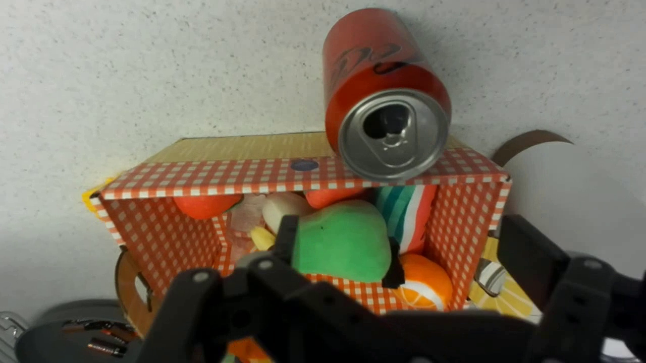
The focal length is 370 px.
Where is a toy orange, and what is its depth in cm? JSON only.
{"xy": [427, 278], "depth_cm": 31.3}
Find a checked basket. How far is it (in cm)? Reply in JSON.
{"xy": [227, 178], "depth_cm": 24.0}
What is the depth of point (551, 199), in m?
0.26
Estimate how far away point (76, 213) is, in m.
0.37
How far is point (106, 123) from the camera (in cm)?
30.7
